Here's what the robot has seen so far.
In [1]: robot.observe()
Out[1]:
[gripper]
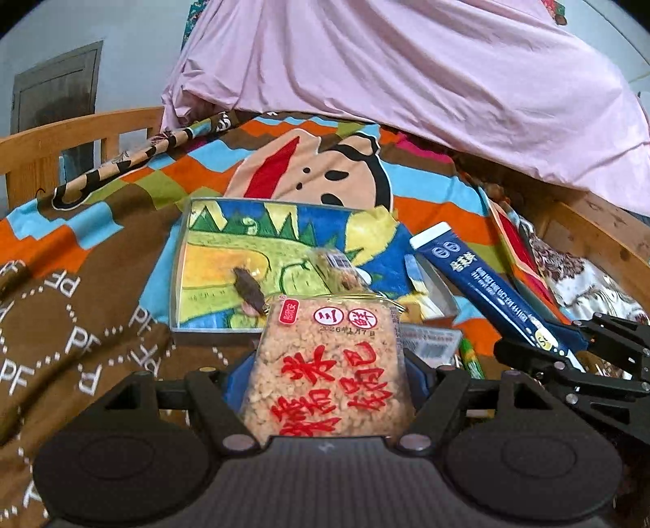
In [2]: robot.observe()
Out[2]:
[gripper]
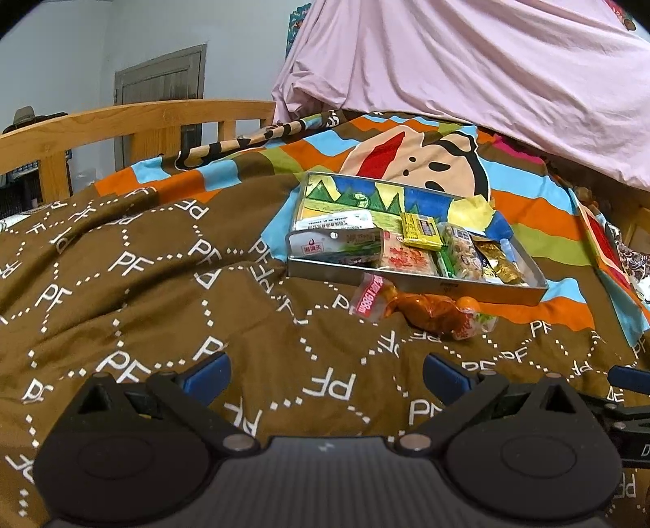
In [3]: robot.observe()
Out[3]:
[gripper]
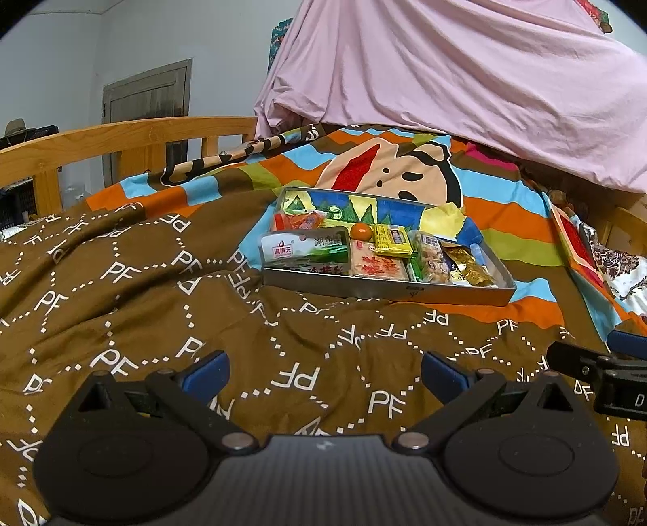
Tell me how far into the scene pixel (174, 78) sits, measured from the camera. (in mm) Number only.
1175
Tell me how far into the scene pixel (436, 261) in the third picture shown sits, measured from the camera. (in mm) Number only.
390
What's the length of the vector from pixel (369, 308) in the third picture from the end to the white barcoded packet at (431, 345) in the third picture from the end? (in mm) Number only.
171
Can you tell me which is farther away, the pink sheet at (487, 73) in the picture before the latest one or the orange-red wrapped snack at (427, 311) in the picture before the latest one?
pink sheet
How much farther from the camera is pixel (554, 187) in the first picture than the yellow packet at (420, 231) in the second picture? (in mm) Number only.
243
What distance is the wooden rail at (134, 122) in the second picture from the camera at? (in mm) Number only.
387
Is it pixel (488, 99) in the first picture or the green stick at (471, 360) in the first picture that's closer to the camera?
green stick at (471, 360) in the first picture
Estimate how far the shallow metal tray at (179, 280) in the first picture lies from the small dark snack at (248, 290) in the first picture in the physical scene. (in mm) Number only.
84
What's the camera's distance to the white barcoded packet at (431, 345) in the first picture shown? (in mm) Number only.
297
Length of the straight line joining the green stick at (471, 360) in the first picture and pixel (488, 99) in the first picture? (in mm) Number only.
614
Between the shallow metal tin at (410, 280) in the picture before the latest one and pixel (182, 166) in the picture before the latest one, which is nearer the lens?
shallow metal tin at (410, 280) in the picture before the latest one
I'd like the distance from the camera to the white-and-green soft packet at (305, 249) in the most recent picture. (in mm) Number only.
320
